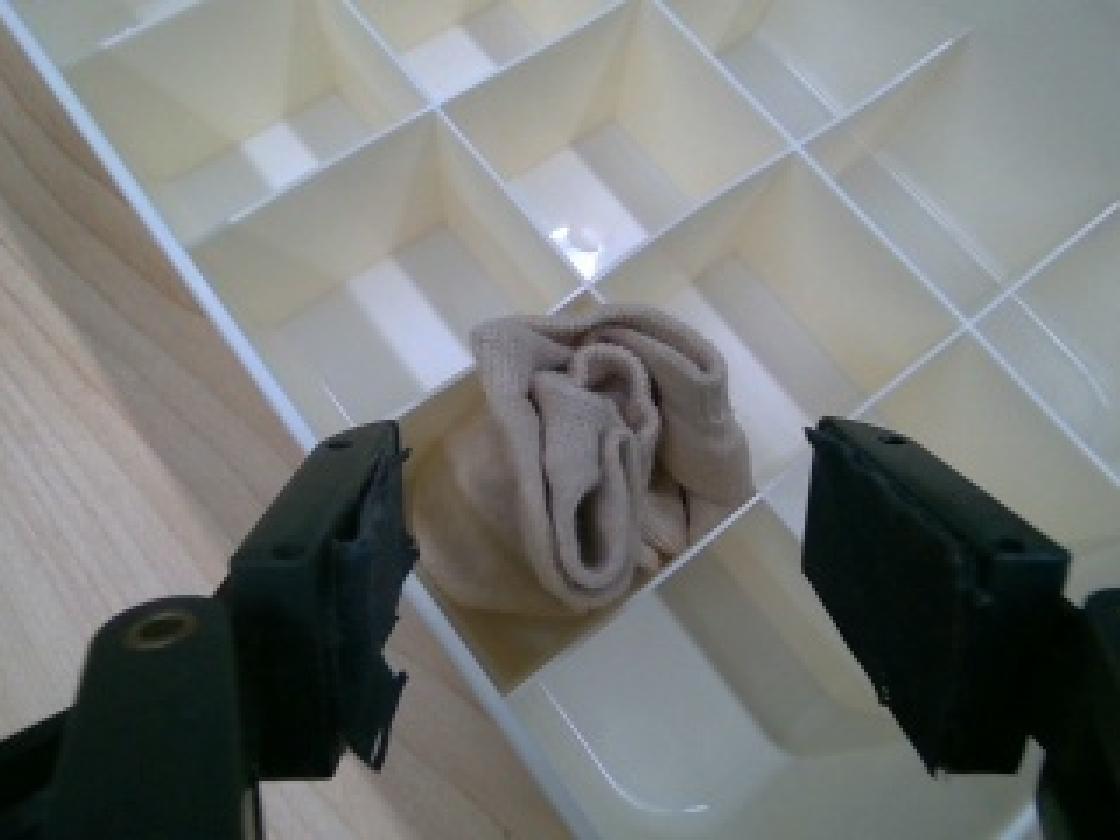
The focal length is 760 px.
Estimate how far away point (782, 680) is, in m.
0.19
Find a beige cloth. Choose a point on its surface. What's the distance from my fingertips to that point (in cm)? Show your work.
Where the fingertips would meet: at (601, 464), depth ≈ 11.2 cm
Beige cloth: at (586, 477), depth ≈ 13.3 cm
Ahead = object depth - fingertip depth = 13.3 - 11.2 = 2.1 cm
Right of the fingertips ≈ -0.1 cm
Down from the fingertips ≈ 0.4 cm
Total distance = √(ahead² + right² + down²) = √(2.1² + (-0.1)² + 0.4²) = 2.1 cm
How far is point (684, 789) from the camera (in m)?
0.18
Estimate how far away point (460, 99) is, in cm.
18.0
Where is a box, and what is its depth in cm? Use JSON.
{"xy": [943, 197], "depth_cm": 22.3}
